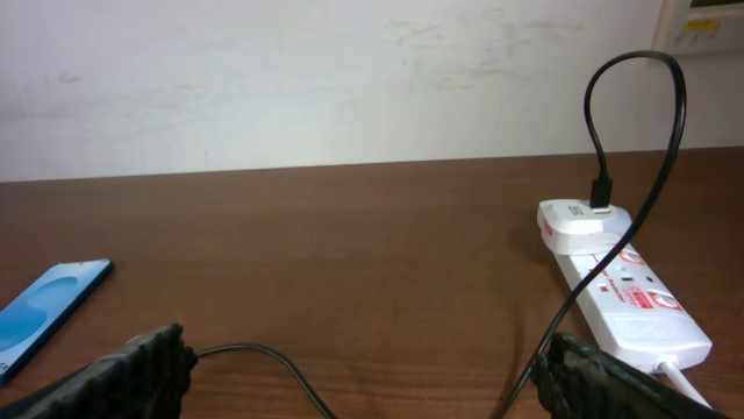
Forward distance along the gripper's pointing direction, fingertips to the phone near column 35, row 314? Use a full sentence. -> In the pointing direction, the distance still to close between the jaws and the phone near column 35, row 314 is 21.1 cm.
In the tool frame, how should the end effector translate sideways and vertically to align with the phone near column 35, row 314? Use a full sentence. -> The alignment correction needed for the phone near column 35, row 314 in gripper coordinates is 32.3 cm to the left and 17.2 cm down.
